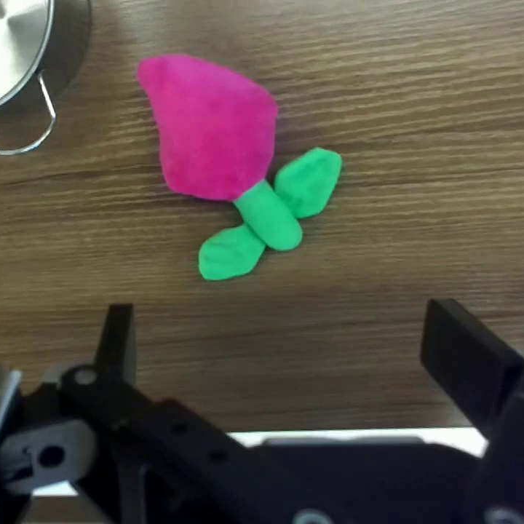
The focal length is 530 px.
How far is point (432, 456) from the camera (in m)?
0.096
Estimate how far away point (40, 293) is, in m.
0.313
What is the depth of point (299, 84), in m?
0.266
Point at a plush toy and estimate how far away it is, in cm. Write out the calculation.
Location: (214, 110)
Opposite edges: (211, 63), (284, 250)
Apparent size = sqrt((284 - 211)^2 + (250 - 63)^2) = 201 px
Actual size: about 9.7 cm
Depth = focal length * actual size / apparent size = 530 * 9.7 / 201 = 25.6 cm
